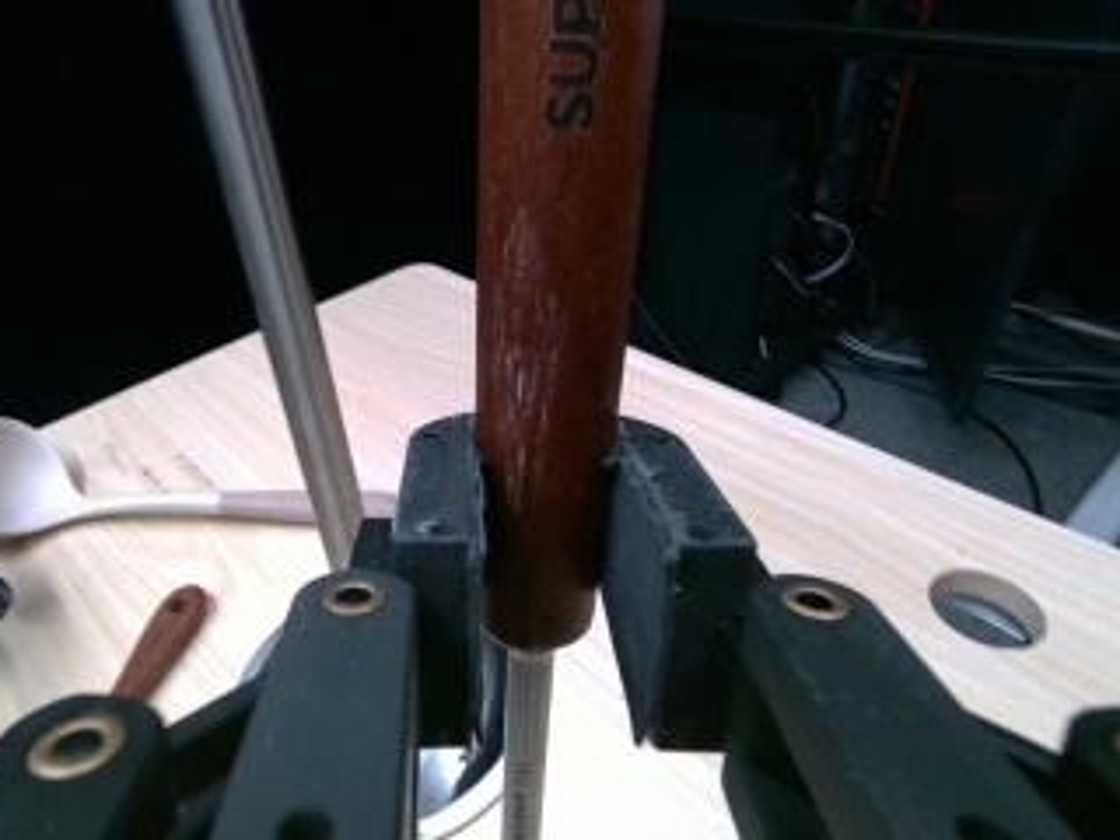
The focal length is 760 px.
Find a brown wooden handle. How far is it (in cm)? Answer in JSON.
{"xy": [572, 50], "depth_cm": 7.0}
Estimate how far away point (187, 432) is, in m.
0.556
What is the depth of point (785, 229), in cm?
147.9
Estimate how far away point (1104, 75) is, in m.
0.799
